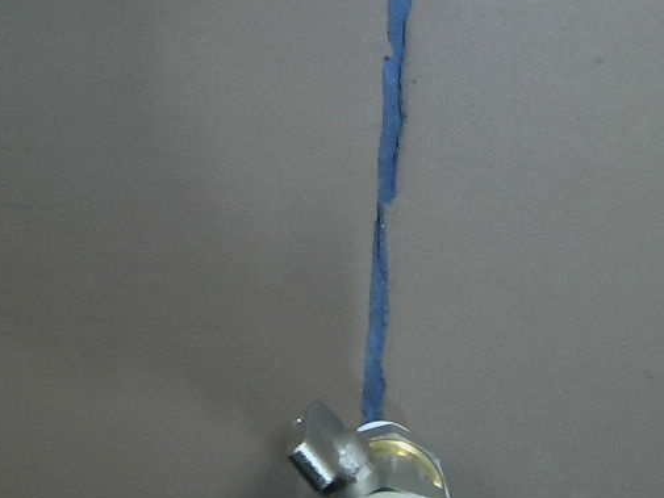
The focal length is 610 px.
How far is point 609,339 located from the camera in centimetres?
23.8

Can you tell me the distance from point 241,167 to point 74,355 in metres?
0.096

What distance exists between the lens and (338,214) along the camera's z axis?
0.780 ft

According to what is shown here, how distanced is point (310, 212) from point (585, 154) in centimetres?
11.1

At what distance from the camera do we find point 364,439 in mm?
210

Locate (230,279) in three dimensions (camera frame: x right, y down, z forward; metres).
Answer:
(-0.039, 0.012, 0.236)

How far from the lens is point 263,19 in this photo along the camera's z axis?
24.0 cm

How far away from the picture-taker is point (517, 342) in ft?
0.779

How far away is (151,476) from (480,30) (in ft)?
0.704

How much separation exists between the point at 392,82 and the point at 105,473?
186 millimetres

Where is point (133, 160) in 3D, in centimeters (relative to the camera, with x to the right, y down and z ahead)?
(-7.6, -3.4, 23.7)

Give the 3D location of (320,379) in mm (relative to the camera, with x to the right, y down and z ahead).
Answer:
(-5, 50, 235)

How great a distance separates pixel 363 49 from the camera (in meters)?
0.240

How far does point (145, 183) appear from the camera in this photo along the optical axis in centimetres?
23.7

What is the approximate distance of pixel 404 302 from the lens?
237mm

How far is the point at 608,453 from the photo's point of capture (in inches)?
9.31

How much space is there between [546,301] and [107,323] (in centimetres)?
17.0

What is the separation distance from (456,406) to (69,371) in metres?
0.149
